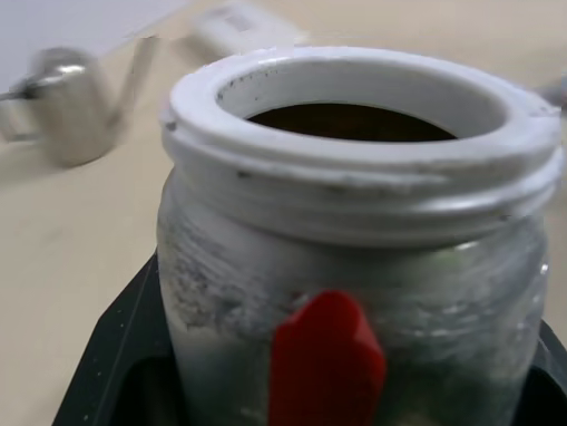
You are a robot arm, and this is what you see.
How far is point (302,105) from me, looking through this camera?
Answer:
Somewhere near 7.0 centimetres.
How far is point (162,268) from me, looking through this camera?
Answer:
Somewhere near 6.2 centimetres.
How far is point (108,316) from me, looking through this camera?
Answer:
Somewhere near 6.6 centimetres.
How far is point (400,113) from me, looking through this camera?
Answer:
Somewhere near 6.8 centimetres.
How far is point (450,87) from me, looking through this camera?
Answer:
Somewhere near 6.4 centimetres.
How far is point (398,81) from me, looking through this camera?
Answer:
Somewhere near 6.6 centimetres.
